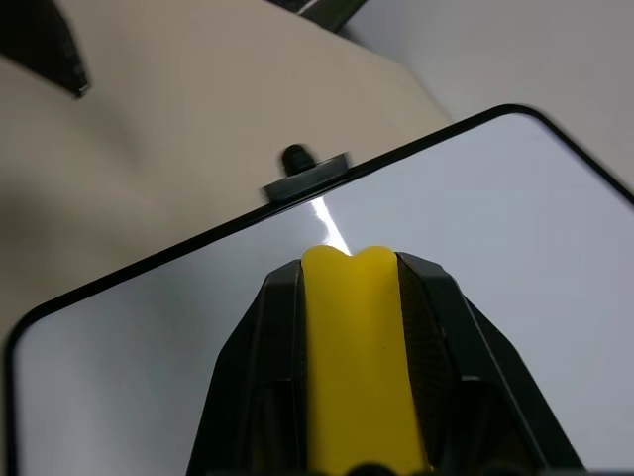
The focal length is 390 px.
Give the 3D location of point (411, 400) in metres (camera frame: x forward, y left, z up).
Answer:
(0.078, -0.020, -0.033)

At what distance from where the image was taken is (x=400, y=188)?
0.444 feet

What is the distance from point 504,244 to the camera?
0.123 m

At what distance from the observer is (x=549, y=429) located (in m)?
0.057

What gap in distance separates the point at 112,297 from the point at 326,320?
0.074 m

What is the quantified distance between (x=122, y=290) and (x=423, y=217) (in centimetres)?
10.0

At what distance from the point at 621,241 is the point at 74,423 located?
0.562 ft

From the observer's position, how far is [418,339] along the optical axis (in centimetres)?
7.8

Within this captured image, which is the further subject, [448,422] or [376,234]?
[376,234]

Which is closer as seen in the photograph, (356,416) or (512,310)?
(356,416)

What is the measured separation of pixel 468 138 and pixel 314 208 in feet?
0.207

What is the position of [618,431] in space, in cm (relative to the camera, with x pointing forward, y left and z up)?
(9.8, -7.8, -4.9)

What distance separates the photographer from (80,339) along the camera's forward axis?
0.117m

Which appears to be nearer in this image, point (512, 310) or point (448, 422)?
point (448, 422)

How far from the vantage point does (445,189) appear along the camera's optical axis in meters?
0.134

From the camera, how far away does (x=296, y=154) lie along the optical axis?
0.455 feet

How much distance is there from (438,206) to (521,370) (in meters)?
0.075

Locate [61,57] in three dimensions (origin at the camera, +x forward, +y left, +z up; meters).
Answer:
(0.112, 0.072, 0.052)

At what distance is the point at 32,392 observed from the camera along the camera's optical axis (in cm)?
11.1

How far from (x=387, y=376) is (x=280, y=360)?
1.08 inches

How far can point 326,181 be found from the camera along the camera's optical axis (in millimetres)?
136
